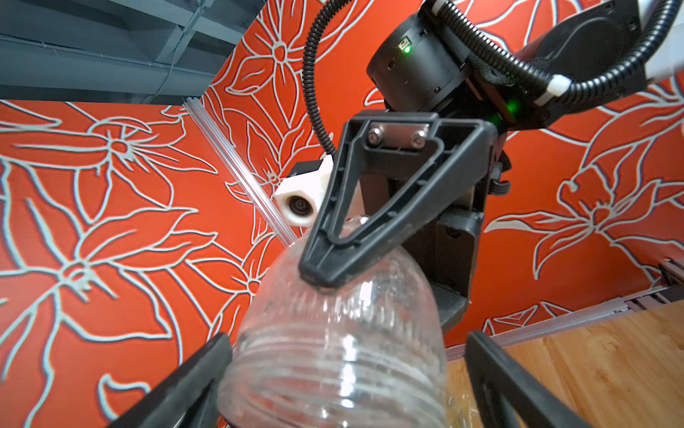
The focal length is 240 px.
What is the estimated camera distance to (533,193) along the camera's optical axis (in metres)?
0.525

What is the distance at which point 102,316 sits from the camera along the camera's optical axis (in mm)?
357

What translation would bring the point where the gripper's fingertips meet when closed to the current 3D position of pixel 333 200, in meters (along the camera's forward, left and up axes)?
(0.010, 0.005, 0.053)

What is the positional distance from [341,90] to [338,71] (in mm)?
37

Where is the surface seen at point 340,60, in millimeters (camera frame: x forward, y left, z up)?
(544, 13, 312)

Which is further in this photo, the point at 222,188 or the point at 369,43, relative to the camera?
the point at 222,188

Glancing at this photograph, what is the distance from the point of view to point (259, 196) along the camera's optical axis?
2.376 feet

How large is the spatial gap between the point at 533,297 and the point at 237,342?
73.9 cm

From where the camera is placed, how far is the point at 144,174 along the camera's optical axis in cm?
50.2

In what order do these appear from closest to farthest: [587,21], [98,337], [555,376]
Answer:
[587,21], [98,337], [555,376]

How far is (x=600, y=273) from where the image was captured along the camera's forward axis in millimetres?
538

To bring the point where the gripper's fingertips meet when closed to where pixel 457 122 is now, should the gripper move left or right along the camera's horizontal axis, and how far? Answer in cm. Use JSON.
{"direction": "right", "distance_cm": 4.9}

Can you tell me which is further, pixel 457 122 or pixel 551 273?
pixel 551 273

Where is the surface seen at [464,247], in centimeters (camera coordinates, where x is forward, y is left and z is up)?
(13.7, -6.8, -2.1)

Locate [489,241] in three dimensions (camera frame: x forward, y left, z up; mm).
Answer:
(586, -350, -78)

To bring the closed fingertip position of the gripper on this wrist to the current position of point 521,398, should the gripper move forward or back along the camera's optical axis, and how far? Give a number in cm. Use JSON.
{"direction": "back", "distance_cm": 3.0}

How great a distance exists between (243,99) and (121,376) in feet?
1.937

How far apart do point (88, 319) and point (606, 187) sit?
3.050ft

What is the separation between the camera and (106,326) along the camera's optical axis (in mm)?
355

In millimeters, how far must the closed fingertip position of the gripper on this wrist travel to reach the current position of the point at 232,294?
523

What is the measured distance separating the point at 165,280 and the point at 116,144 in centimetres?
28.0

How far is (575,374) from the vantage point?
44.1 centimetres

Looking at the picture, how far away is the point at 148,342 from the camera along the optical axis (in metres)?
0.385

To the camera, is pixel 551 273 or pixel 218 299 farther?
pixel 551 273

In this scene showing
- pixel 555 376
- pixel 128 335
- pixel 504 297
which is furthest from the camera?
pixel 504 297

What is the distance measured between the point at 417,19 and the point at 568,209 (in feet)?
1.971

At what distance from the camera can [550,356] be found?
0.491 metres
